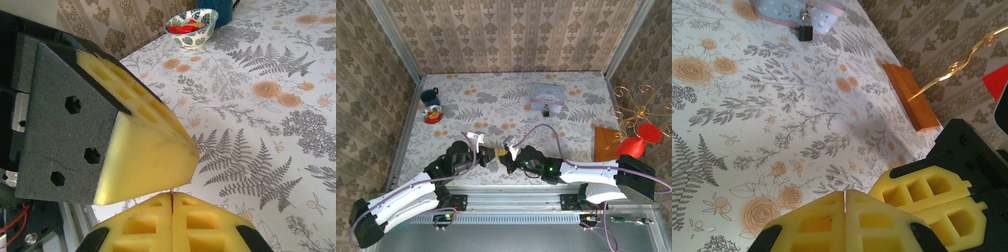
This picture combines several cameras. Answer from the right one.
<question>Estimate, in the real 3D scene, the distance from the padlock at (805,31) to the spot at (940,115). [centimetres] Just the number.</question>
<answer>53.1</answer>
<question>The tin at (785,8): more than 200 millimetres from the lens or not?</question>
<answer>yes</answer>
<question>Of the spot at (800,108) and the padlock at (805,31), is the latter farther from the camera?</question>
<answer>yes</answer>
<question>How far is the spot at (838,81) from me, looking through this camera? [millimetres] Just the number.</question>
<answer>425</answer>
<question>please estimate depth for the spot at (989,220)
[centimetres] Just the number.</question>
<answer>9.0</answer>
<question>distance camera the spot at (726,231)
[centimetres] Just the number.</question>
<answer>19.7</answer>
